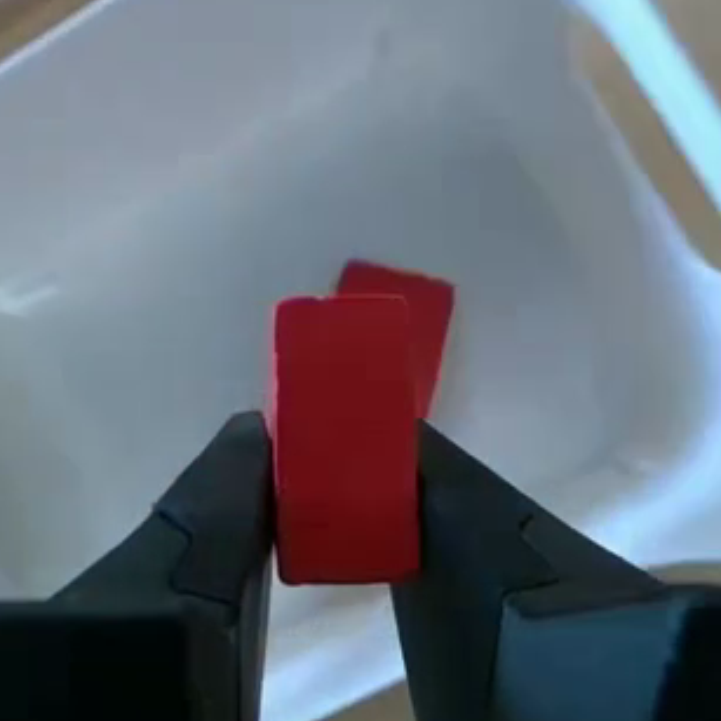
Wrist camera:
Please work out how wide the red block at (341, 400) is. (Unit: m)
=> 0.015 meters
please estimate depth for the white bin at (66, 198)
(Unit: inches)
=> 8.1 inches
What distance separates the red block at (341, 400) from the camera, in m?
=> 0.083 meters
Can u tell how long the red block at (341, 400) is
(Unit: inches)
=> 1.2 inches
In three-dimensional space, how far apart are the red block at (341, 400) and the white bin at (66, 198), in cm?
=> 14.3 centimeters
